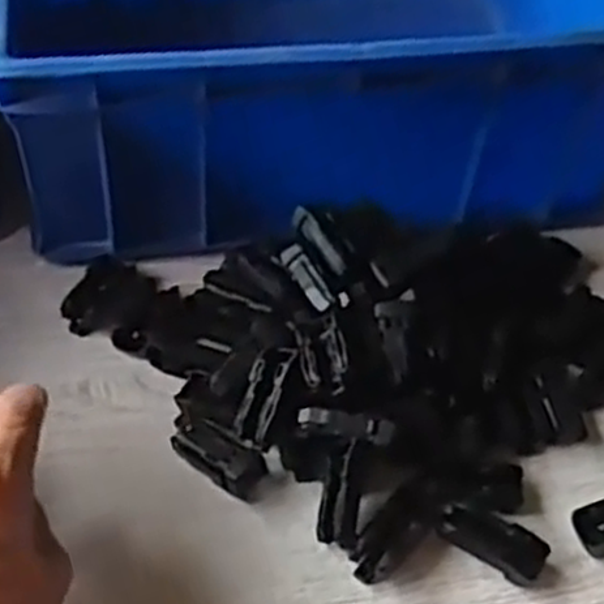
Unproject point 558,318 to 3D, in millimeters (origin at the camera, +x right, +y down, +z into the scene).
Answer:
(130, 10, 512)

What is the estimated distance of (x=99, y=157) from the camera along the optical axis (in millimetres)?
484

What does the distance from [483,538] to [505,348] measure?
10.3 centimetres

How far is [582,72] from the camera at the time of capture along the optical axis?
1.639 ft

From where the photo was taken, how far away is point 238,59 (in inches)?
17.97

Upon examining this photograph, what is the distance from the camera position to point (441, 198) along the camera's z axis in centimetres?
55.2

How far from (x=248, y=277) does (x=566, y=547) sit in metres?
0.201

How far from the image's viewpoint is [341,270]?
1.616 feet

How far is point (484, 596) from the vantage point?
0.422 meters

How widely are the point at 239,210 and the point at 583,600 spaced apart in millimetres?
265

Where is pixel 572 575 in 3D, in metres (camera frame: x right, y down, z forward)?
(0.119, 0.121, 0.430)

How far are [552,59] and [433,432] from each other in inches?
7.34

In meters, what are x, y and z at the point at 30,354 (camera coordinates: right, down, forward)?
(-0.137, 0.027, 0.488)

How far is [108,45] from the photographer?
26.58 inches

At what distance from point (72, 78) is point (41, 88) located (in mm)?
15

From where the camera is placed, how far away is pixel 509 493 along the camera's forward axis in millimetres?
449

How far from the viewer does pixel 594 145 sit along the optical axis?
543 millimetres
